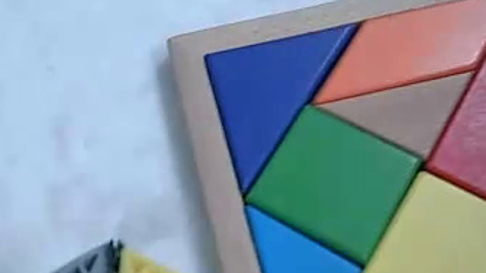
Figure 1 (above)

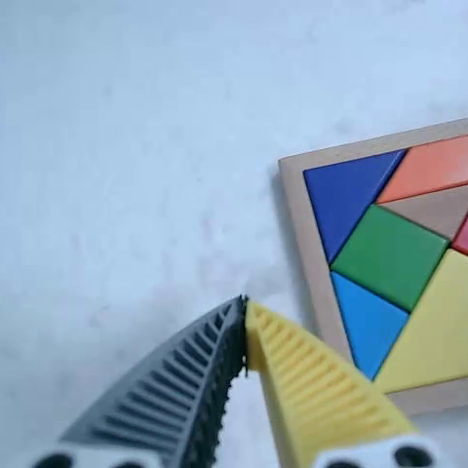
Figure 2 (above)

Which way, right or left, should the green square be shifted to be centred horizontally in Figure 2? left
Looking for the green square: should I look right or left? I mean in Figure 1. right
